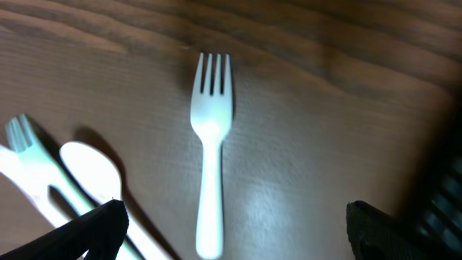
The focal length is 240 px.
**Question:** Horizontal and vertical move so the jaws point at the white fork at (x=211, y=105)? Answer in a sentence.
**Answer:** Centering the claw on the white fork at (x=211, y=105) means moving it 0.5 inches left and 0.9 inches up.

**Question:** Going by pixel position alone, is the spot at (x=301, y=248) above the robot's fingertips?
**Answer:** No.

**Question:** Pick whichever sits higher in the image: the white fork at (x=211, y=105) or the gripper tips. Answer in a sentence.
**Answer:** The white fork at (x=211, y=105) is higher in the image.

